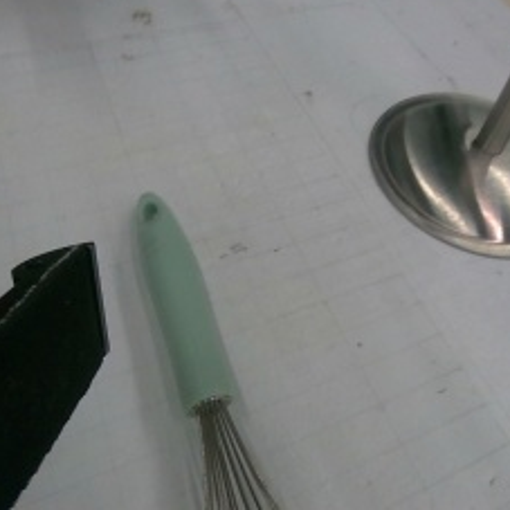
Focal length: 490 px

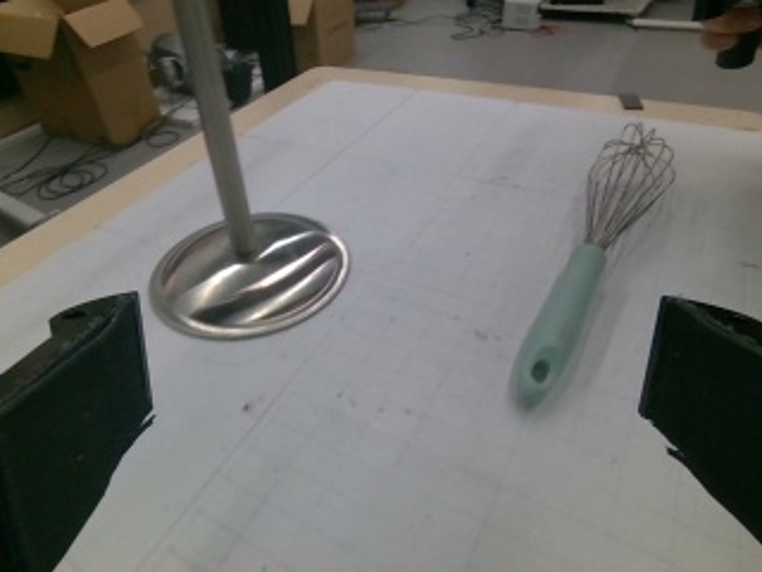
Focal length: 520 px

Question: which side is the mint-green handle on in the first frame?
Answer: left

